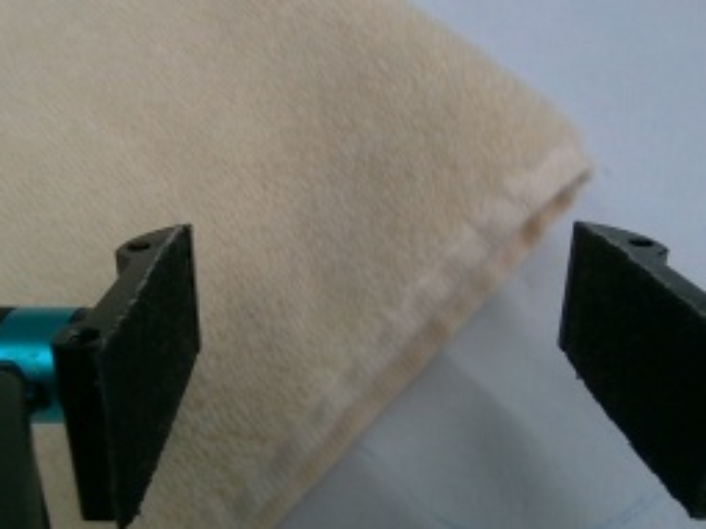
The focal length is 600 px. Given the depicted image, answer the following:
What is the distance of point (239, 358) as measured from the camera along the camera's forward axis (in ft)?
0.315

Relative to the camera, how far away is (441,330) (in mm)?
117

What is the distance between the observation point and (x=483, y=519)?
109 mm

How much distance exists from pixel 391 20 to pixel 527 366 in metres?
0.077

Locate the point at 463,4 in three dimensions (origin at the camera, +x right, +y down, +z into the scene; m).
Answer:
(0.029, -0.068, 0.157)

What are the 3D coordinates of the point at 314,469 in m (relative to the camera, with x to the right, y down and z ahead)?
(-0.007, 0.037, 0.111)

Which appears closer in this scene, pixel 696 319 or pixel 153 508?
pixel 696 319

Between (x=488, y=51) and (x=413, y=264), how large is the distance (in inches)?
3.07

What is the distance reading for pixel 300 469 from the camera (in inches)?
4.26

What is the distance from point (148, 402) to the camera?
7.5 cm

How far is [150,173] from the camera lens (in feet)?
0.393

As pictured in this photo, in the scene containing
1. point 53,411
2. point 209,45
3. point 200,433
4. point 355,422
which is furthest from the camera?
point 209,45

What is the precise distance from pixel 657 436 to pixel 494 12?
4.57 inches

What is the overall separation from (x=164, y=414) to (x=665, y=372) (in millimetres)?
65

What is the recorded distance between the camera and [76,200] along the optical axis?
126 mm

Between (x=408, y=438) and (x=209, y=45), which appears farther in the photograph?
(x=209, y=45)

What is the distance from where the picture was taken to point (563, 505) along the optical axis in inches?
4.34

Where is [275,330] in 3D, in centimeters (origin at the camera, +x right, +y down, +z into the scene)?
(-1.3, 1.1, 9.8)

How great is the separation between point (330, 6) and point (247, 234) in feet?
0.217

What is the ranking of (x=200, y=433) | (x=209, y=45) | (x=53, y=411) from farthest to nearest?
1. (x=209, y=45)
2. (x=200, y=433)
3. (x=53, y=411)

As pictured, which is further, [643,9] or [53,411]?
[643,9]

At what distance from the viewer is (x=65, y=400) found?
6.5 centimetres

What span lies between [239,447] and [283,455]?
0.017m
